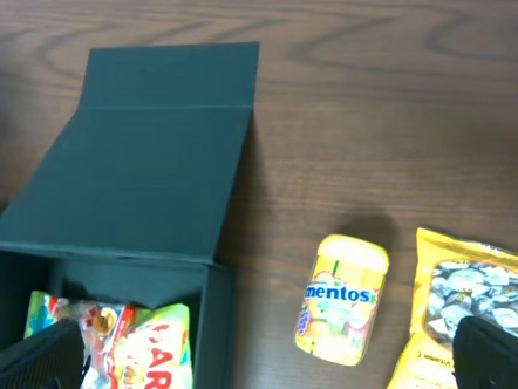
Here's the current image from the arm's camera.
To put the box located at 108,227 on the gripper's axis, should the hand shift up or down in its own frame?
down

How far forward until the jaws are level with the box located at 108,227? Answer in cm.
20.2 cm

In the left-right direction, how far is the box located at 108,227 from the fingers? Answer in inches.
left 5.0 in

